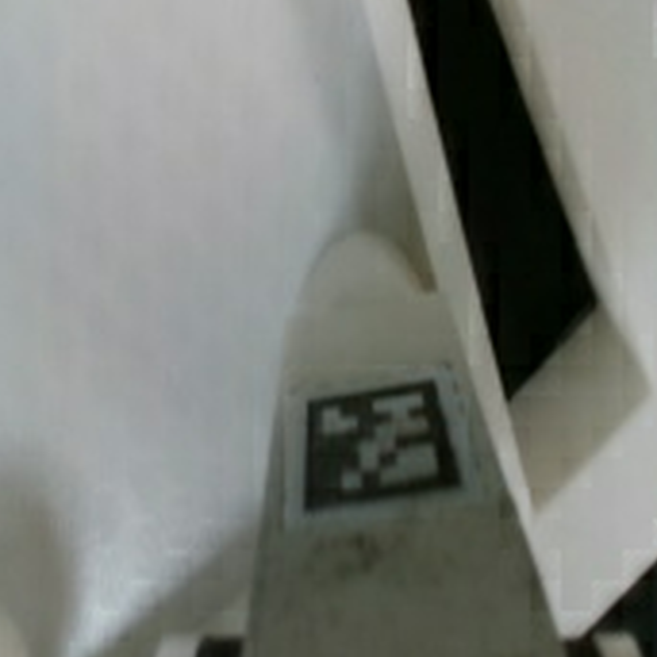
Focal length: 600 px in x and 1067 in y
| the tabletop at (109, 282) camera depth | 5.5 inches. |
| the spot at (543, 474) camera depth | 4.9 inches. |
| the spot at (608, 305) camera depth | 4.6 inches. |
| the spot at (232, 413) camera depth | 5.4 inches. |
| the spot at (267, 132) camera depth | 5.1 inches. |
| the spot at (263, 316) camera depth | 5.2 inches. |
